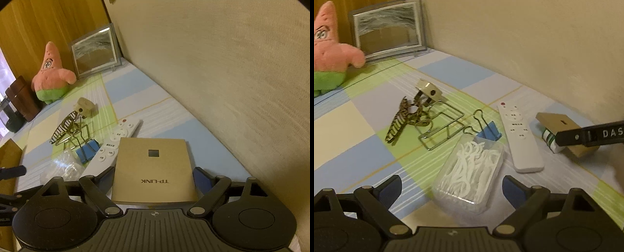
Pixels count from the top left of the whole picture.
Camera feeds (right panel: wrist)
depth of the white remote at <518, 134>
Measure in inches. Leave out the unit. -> 9.4
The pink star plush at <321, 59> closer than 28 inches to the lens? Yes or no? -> Yes
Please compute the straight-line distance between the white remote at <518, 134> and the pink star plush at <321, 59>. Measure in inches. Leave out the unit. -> 16.8
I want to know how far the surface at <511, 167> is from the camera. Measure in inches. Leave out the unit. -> 8.7
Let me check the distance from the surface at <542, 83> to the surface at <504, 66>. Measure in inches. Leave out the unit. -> 3.8
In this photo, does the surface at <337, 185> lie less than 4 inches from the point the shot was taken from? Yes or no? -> No
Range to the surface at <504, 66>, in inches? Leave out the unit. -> 15.4
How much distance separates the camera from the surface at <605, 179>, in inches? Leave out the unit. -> 7.9
